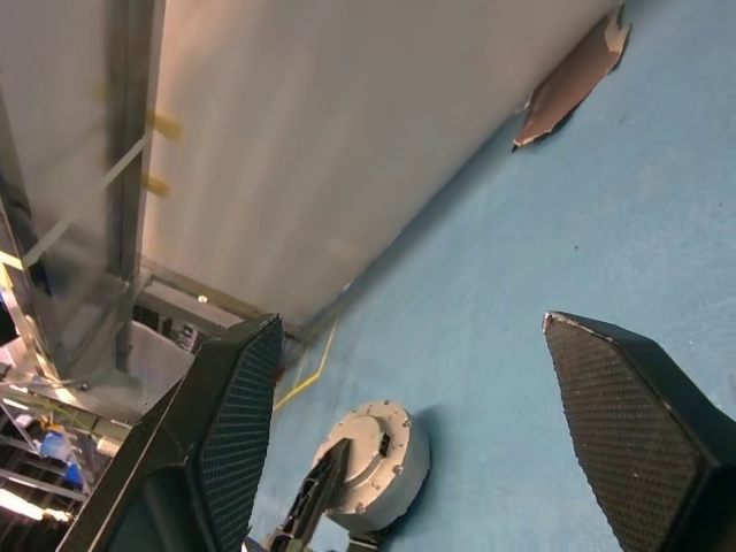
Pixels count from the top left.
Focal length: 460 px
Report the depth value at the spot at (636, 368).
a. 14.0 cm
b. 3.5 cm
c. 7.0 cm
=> c
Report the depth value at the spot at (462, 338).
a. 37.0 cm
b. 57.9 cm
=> a
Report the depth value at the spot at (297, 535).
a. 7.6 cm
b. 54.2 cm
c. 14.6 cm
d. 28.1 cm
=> d
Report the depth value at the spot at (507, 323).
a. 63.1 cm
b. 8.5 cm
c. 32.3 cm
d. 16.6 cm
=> c
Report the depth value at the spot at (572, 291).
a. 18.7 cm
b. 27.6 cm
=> b
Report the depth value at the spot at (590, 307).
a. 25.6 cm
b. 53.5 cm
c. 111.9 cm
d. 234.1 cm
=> a
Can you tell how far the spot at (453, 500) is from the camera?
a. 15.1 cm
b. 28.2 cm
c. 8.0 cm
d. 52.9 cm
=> b
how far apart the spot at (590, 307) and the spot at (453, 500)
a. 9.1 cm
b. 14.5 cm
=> b
